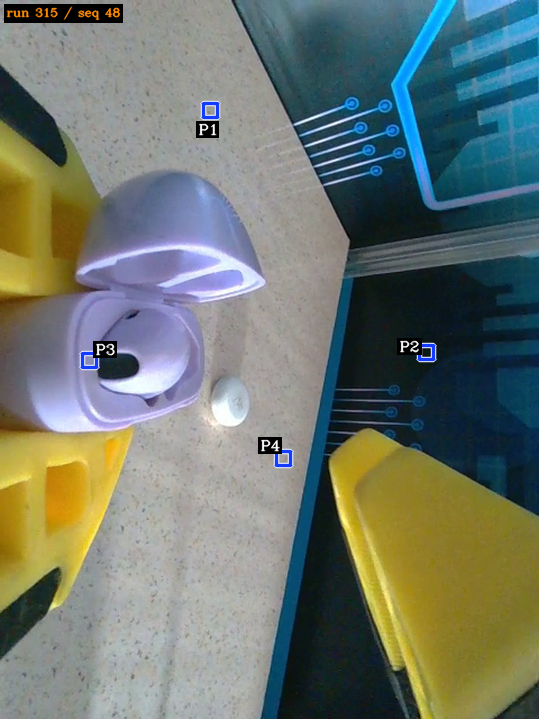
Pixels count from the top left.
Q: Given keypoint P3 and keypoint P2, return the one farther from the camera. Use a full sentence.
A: Out of keypoint P3 and keypoint P2, the one further from the camera is keypoint P2.
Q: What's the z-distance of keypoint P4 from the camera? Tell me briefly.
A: Measured from the camera, keypoint P4 is 55.0 centimeters away.
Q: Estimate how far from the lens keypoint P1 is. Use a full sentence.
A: The distance between the lens and keypoint P1 is 44.8 centimeters.
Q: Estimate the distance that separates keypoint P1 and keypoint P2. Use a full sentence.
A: The real-world distance between keypoint P1 and keypoint P2 is approximately 45.4 centimeters.
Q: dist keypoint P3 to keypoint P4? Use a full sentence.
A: Between keypoint P3 and keypoint P4, the distance is 51.1 centimeters.
